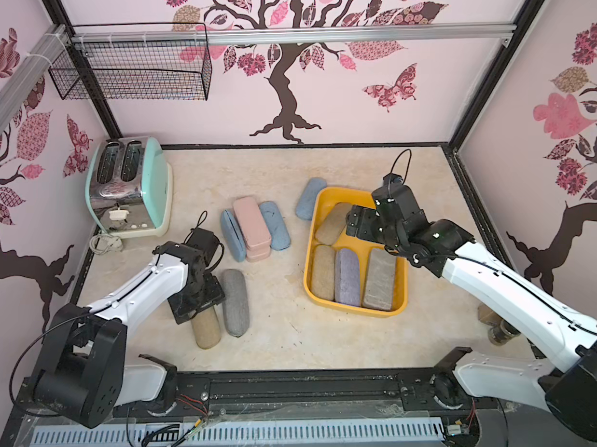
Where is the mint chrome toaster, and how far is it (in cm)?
(128, 181), 89.6 cm
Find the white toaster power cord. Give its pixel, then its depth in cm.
(100, 244), 99.0 cm
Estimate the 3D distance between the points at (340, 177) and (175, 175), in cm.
54.2
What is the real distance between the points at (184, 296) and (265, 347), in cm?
24.6
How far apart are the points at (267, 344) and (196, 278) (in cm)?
29.2
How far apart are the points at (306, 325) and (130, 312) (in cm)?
50.3
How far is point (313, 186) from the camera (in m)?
1.09
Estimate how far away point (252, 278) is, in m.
0.93
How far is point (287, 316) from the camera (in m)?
0.86
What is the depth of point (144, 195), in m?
0.90
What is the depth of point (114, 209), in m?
0.90
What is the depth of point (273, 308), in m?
0.88
